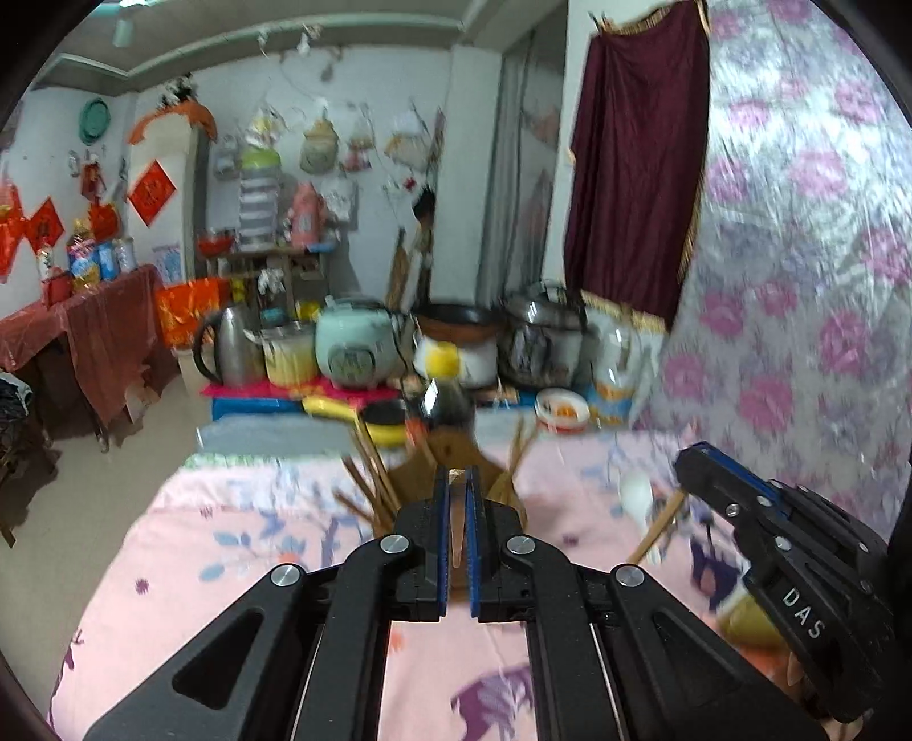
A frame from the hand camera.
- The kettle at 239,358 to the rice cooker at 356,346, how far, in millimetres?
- 348 millimetres.
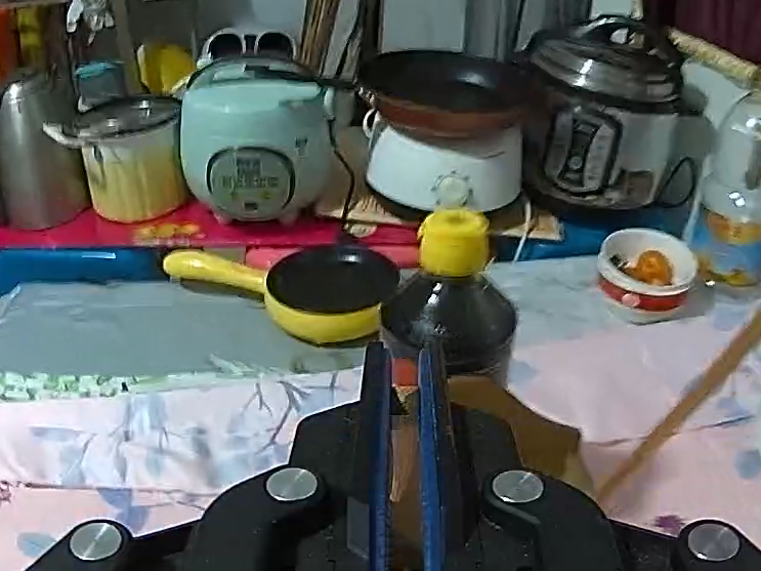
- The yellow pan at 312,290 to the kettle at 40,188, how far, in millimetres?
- 466 millimetres.
